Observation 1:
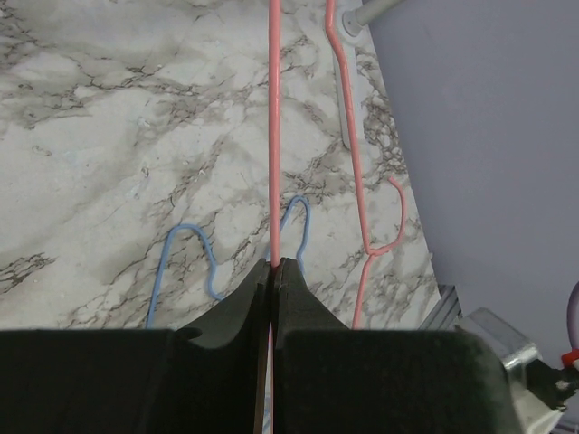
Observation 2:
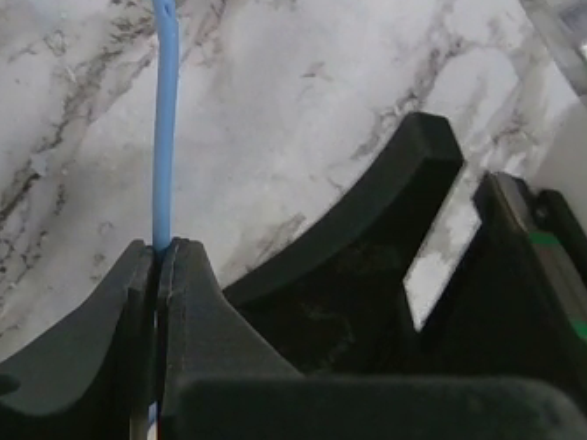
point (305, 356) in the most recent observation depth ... 19 centimetres.
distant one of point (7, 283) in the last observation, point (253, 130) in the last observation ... Point (253, 130) in the last observation.
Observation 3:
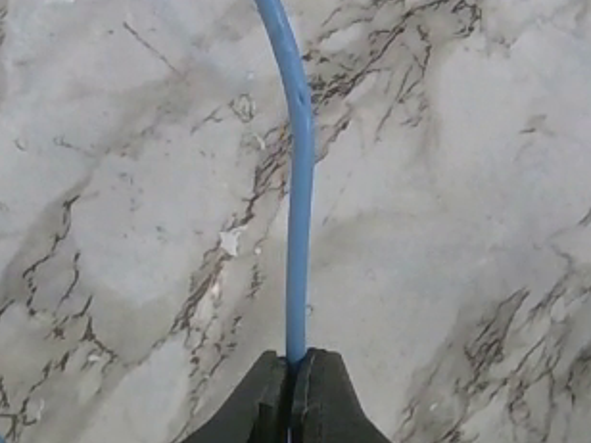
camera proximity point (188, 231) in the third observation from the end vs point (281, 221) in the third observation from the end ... Point (188, 231) in the third observation from the end.
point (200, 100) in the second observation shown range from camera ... 28 centimetres.
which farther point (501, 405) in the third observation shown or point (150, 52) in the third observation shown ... Point (501, 405) in the third observation shown.
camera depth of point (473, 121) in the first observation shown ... 58 centimetres.
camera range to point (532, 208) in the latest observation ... 30 centimetres.
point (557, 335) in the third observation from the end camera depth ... 63 centimetres.
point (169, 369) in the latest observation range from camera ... 24 centimetres.
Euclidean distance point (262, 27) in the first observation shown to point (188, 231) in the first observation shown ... 27 centimetres.
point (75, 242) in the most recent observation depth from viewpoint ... 23 centimetres.
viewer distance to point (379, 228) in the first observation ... 58 centimetres.
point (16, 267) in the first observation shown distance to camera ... 25 centimetres.
